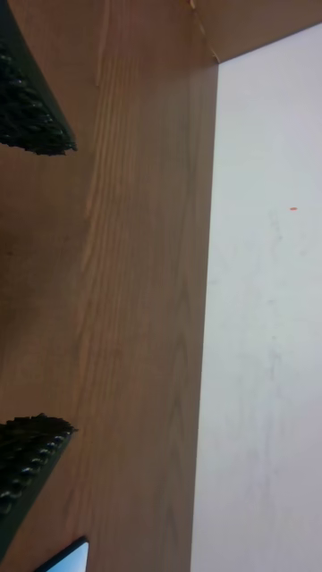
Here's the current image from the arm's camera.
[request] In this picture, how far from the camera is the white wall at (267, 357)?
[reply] 545 mm
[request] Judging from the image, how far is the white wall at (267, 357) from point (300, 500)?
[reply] 248 mm
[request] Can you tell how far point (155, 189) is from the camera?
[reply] 441 mm
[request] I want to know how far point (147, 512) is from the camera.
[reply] 448 mm
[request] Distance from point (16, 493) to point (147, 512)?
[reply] 493 mm
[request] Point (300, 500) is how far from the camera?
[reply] 505 mm
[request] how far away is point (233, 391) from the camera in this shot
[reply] 575 mm
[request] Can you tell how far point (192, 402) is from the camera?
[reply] 581 mm
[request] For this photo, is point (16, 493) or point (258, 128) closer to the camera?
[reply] Point (16, 493)
